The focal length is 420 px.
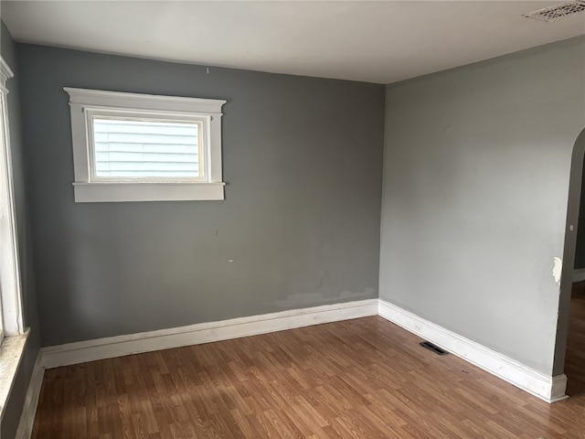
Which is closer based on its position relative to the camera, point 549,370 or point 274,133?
point 549,370

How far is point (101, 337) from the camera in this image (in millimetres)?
3316

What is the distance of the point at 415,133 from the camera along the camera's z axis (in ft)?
12.6

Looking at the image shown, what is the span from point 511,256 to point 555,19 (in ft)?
5.07

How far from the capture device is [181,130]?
3.45 metres

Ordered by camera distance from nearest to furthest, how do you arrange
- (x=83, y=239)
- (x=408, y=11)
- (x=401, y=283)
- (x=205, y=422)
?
(x=408, y=11) → (x=205, y=422) → (x=83, y=239) → (x=401, y=283)

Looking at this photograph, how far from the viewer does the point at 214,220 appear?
3.59m

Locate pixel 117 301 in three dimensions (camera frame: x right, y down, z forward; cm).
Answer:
(-139, 65, 333)

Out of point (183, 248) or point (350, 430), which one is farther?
point (183, 248)

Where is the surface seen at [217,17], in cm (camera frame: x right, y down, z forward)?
(-41, -111, 231)

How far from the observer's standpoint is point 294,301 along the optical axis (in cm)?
400

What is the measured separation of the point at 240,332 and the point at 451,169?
90.6 inches

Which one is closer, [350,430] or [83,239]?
[350,430]

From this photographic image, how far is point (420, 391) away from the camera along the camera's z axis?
2918mm

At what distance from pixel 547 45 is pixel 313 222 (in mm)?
2243

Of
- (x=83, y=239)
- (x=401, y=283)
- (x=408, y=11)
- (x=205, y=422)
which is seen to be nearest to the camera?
(x=408, y=11)

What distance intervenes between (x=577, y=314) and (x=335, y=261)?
8.77 feet

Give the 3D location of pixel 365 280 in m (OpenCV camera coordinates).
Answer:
(0.75, 0.62, 4.32)

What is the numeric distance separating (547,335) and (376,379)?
119cm

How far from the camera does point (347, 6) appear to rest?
2111 millimetres

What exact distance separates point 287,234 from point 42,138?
6.80 feet

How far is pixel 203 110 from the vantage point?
3422mm

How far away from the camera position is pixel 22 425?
2.27 meters
